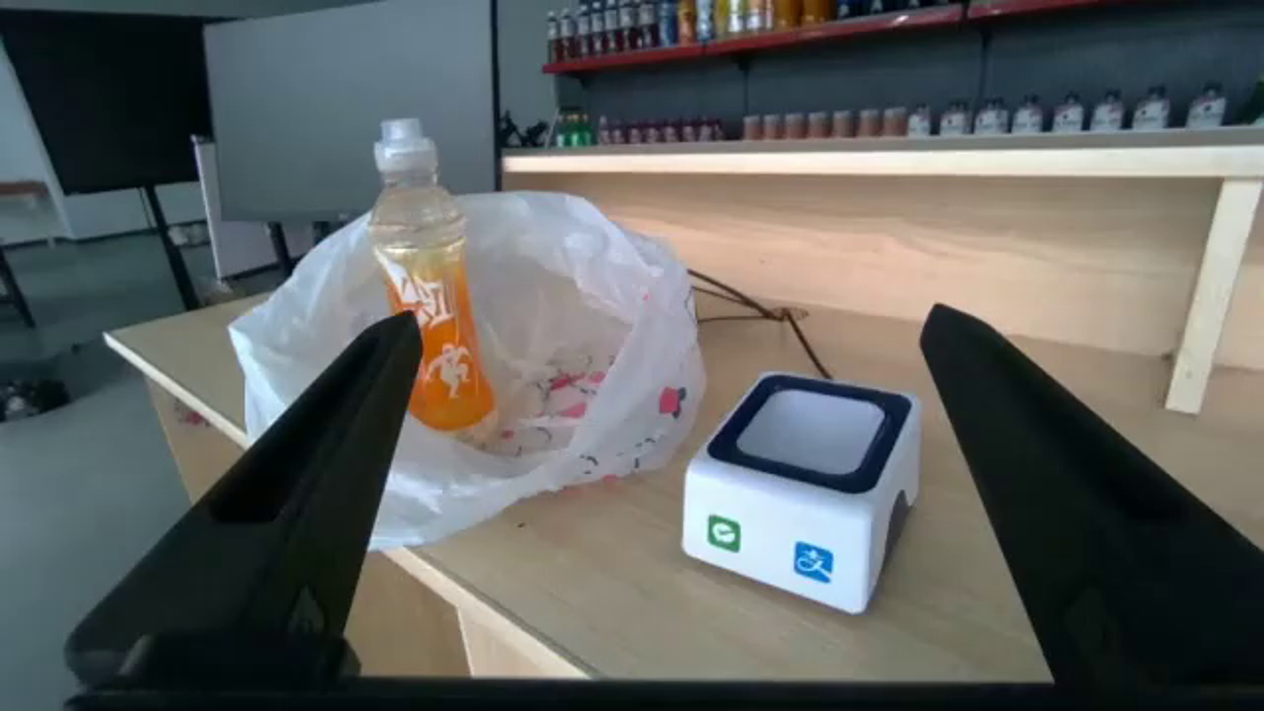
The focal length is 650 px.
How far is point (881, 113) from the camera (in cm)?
184.6
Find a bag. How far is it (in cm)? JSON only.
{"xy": [581, 295], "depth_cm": 56.2}
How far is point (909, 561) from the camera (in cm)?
34.5
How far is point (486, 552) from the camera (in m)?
0.372
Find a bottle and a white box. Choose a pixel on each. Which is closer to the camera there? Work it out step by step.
Bottle: at (419, 220), depth ≈ 42.9 cm
White box: at (800, 476), depth ≈ 31.9 cm
Compare the depths: 31.9 < 42.9
Answer: white box
